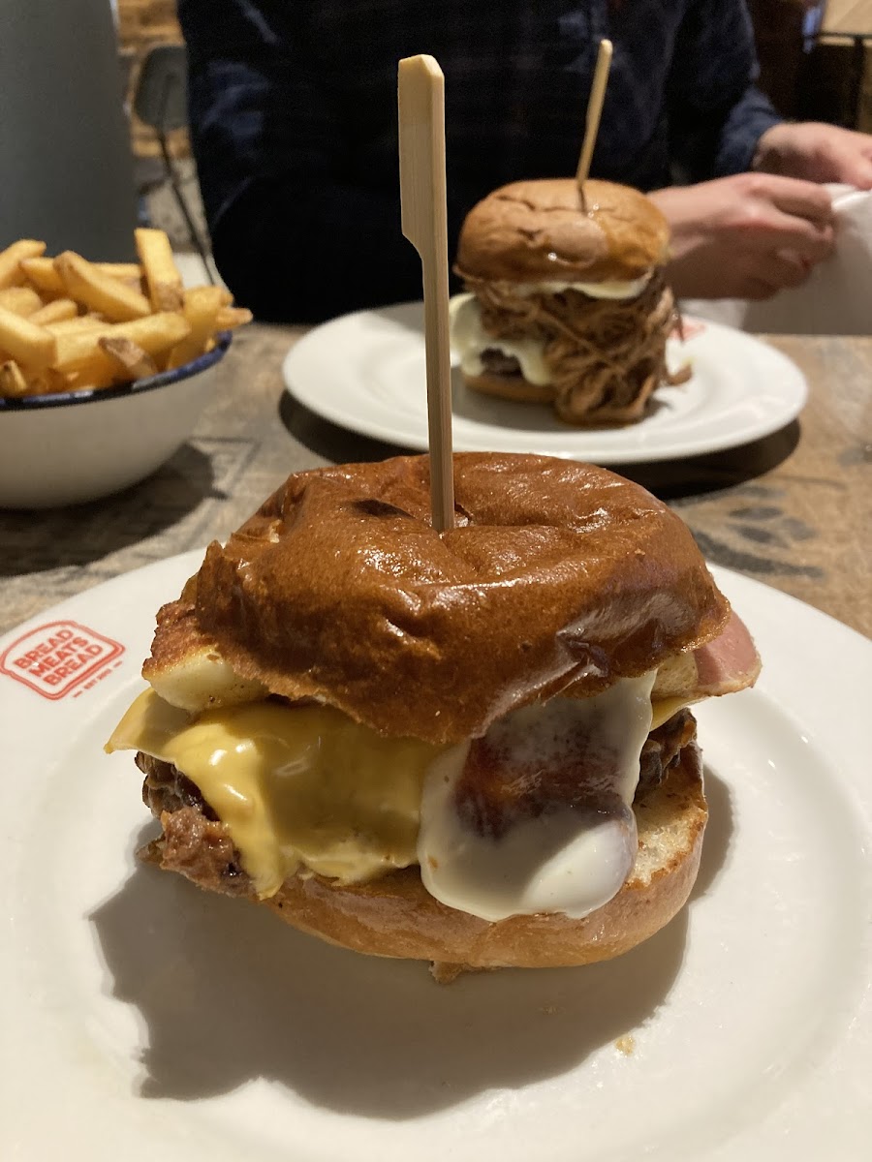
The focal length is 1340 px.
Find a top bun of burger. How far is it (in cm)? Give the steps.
Location: (441, 593)
Edge pixels: (162, 621), (705, 569)
Span in the image = sqrt((705 - 162)^2 + (621 - 569)^2) = 545 px
Actual span: about 9.9 cm
Distance from the camera = focal length * actual span / span in the image = 1340 * 9.9 / 545 = 24.3 cm
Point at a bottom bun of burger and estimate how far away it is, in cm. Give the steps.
Location: (449, 928)
Edge pixels: (141, 853), (686, 890)
Span in the image = sqrt((686 - 141)^2 + (890 - 853)^2) = 546 px
Actual span: about 10.4 cm
Distance from the camera = focal length * actual span / span in the image = 1340 * 10.4 / 546 = 25.5 cm
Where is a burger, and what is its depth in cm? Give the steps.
Location: (442, 714)
Edge pixels: (111, 737), (754, 676)
Span in the image = sqrt((754 - 111)^2 + (737 - 676)^2) = 646 px
Actual span: about 11.9 cm
Distance from the camera = focal length * actual span / span in the image = 1340 * 11.9 / 646 = 24.7 cm
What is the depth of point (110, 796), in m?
0.300
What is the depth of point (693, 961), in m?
0.266
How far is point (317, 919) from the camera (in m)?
0.260
